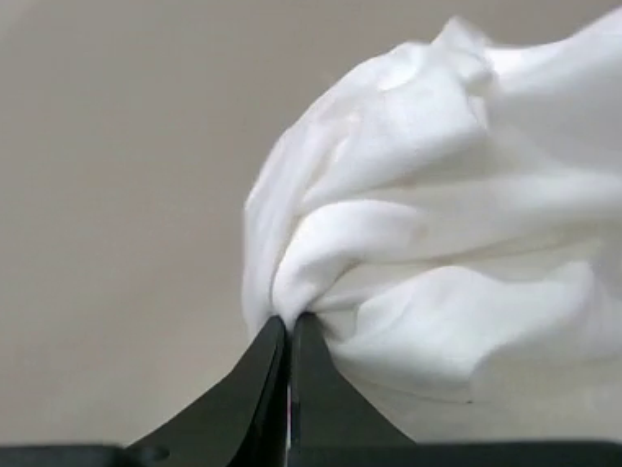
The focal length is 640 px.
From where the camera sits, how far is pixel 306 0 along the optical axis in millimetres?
456

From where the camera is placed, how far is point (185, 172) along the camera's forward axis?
547mm

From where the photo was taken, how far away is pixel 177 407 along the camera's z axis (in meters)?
0.74

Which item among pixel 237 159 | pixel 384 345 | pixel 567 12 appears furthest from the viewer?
pixel 237 159

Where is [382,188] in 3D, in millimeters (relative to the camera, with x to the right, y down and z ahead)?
(17, -11, 155)

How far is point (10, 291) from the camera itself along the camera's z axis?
2.129 feet

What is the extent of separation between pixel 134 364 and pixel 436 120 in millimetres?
611

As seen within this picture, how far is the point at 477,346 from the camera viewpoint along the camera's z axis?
144 mm

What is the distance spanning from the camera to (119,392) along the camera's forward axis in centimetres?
72.9

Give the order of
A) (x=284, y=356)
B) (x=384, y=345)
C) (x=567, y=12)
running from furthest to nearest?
1. (x=567, y=12)
2. (x=384, y=345)
3. (x=284, y=356)

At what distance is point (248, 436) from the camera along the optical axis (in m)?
0.08

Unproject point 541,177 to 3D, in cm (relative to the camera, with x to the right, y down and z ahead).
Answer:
(5.9, -1.4, 16.4)

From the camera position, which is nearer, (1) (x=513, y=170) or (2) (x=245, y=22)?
(1) (x=513, y=170)

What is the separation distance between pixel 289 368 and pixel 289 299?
0.098 feet

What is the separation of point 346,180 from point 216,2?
352 mm

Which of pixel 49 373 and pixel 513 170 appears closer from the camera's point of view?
pixel 513 170

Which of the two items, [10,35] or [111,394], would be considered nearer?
[10,35]

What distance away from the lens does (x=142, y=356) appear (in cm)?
68.9

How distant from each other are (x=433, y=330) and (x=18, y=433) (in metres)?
0.79

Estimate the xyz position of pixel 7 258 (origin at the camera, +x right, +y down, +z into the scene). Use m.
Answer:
(-0.295, 0.025, 0.622)

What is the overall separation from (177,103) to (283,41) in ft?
0.33

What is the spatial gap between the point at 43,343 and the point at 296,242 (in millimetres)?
622

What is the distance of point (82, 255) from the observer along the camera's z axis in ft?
2.01
